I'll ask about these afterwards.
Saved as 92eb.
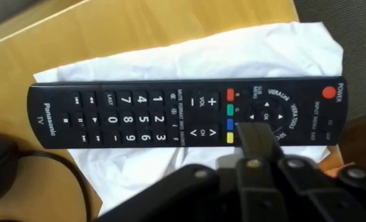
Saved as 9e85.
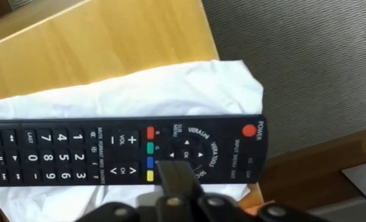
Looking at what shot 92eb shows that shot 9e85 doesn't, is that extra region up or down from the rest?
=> down
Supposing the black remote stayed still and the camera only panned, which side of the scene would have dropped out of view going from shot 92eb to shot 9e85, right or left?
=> left
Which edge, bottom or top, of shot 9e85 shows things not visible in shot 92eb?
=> top
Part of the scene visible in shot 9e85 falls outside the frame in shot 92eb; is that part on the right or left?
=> right
